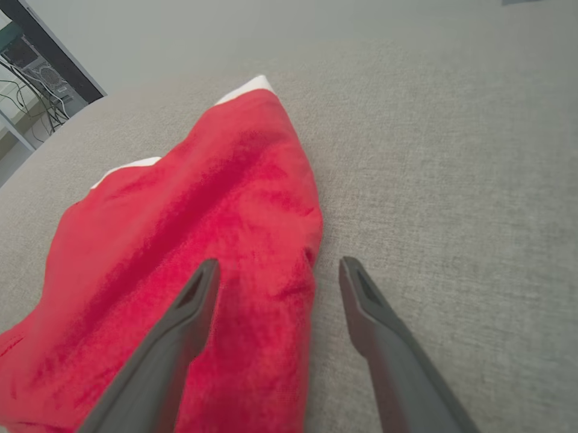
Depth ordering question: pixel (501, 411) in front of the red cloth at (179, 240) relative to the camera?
Yes
